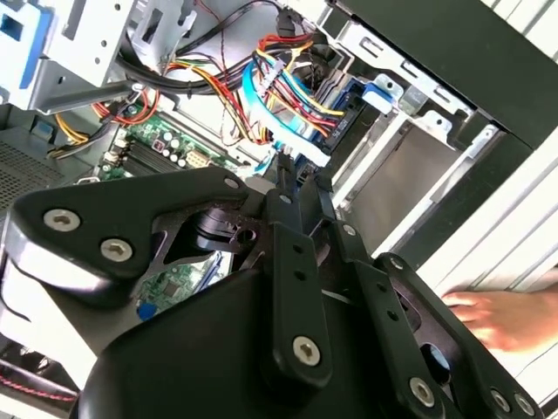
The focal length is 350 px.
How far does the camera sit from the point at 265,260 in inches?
3.66

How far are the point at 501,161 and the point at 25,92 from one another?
0.892 feet

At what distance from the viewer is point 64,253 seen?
62mm

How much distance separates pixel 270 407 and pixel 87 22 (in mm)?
206

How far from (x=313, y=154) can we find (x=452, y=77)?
79 mm

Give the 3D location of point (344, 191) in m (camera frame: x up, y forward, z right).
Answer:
(0.010, 0.221, 0.043)

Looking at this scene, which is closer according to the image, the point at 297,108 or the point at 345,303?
the point at 345,303

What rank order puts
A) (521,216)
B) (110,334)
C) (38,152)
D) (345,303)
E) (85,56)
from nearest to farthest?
1. (110,334)
2. (345,303)
3. (85,56)
4. (38,152)
5. (521,216)

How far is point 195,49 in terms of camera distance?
33.0cm

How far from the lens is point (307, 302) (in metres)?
0.076

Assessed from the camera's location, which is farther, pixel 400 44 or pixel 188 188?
pixel 400 44

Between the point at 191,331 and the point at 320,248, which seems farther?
the point at 320,248

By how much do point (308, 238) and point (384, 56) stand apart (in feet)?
0.399

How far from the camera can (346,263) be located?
0.107 metres

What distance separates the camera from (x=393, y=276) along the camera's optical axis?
114 millimetres

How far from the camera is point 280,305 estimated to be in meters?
0.071

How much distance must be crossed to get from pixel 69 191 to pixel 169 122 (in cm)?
29.8

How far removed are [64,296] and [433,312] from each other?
98mm

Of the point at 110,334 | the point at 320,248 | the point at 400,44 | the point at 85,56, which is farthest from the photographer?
the point at 85,56

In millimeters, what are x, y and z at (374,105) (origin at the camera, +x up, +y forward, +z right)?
(57, 191, 54)

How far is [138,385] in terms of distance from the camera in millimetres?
52

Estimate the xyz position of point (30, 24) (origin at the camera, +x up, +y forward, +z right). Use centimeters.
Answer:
(9.4, 17.4, -12.6)

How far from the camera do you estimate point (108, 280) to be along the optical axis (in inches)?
2.50
